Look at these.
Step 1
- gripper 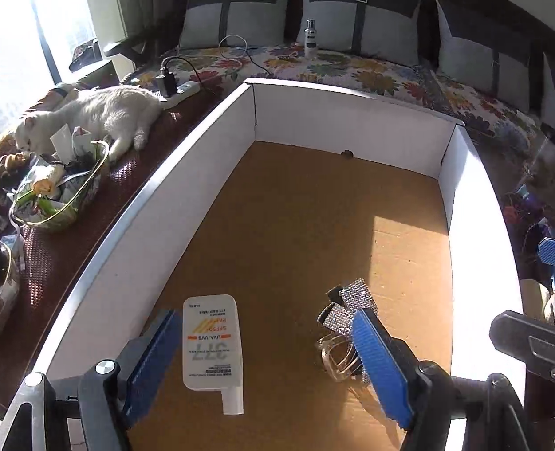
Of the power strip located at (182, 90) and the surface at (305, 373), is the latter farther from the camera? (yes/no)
No.
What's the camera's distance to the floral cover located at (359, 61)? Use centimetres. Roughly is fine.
92
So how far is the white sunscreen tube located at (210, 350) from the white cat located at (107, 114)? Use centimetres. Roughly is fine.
63
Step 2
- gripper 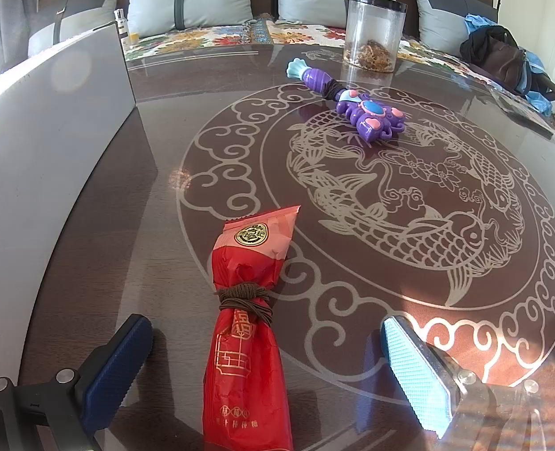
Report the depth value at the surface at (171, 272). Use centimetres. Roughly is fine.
13
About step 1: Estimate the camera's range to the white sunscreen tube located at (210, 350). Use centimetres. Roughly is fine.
20
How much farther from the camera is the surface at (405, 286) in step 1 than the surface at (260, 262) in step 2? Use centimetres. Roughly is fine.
15
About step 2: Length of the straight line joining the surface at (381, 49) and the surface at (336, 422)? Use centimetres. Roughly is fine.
42
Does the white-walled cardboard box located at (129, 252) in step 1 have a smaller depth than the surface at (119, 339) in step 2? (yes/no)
No.
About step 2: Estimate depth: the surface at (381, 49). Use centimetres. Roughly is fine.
31
